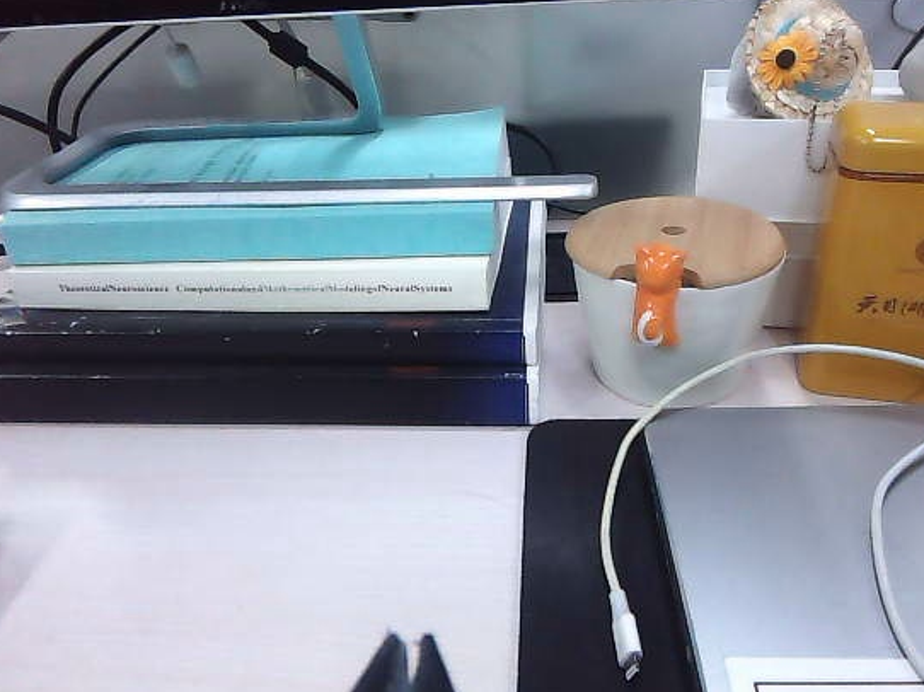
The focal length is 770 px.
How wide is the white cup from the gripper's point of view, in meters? 0.090
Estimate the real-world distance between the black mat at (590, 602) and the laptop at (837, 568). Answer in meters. 0.086
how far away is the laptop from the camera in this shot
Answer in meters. 0.266
